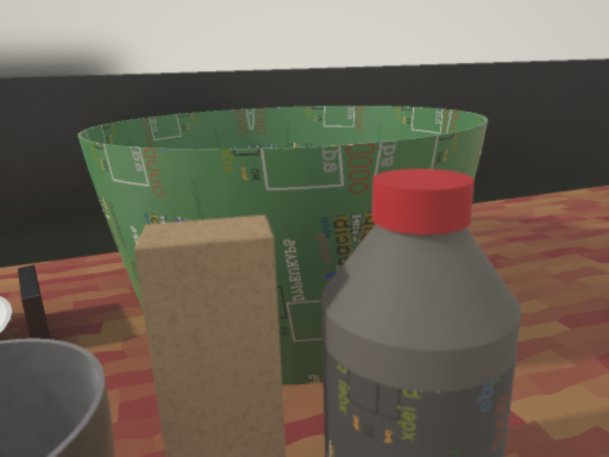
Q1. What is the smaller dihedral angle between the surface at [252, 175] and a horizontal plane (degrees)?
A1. 83 deg

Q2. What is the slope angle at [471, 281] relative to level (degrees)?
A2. 54 deg

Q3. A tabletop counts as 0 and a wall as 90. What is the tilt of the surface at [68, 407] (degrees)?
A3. 85 deg

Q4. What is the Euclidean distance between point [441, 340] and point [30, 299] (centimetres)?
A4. 26 cm

